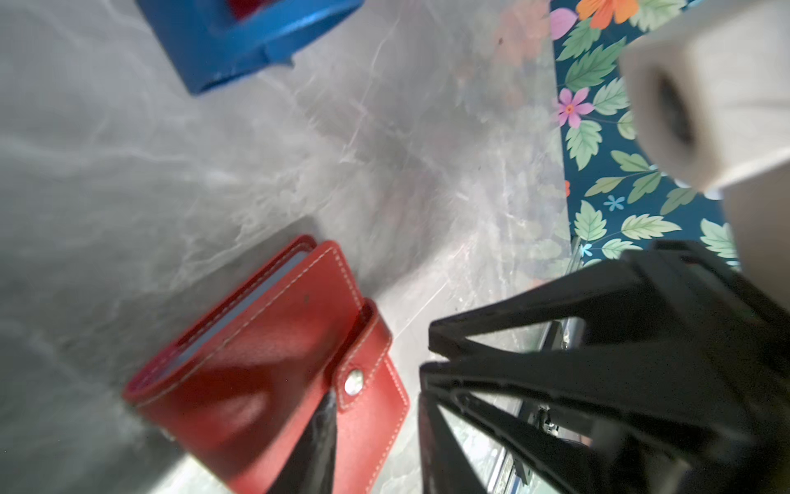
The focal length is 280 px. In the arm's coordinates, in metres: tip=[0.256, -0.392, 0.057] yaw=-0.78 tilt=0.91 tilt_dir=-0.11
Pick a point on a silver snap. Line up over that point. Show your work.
Silver snap: pixel (355, 381)
Spot straight below the gripper: (351, 387)
Offset right in the image ≈ 0.003 m
Offset up in the image ≈ 0.001 m
Image right, in the arm's axes = (cos(yaw), sin(yaw)) = (cos(-0.78), sin(-0.78)) = (0.711, -0.703)
Image up, in the arm's axes = (-sin(yaw), cos(yaw)) = (0.703, 0.711)
Move = offset right × image right + offset up × image up = 0.003 × (0.711, -0.703) + 0.001 × (0.703, 0.711) = (0.003, -0.001) m
Goal = tip + move = (0.256, -0.392) + (0.003, -0.001) = (0.259, -0.393) m
Length of the move = √(0.003² + (-0.001)²) = 0.003 m
Lined up before moving (within 0.02 m)? 0.003 < 0.02, so yes
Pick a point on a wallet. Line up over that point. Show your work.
Wallet: pixel (292, 343)
Spot straight below the gripper: (351, 387)
Offset right in the image ≈ -0.025 m
Offset up in the image ≈ 0.021 m
Image right, in the arm's axes = (cos(yaw), sin(yaw)) = (cos(-0.78), sin(-0.78)) = (0.711, -0.703)
Image up, in the arm's axes = (-sin(yaw), cos(yaw)) = (0.703, 0.711)
Move = offset right × image right + offset up × image up = -0.025 × (0.711, -0.703) + 0.021 × (0.703, 0.711) = (-0.003, 0.033) m
Goal = tip + move = (0.256, -0.392) + (-0.003, 0.033) = (0.253, -0.359) m
Length of the move = √((-0.003)² + 0.033²) = 0.033 m
Lined up before moving (within 0.02 m)? 0.033 ≥ 0.02, so no
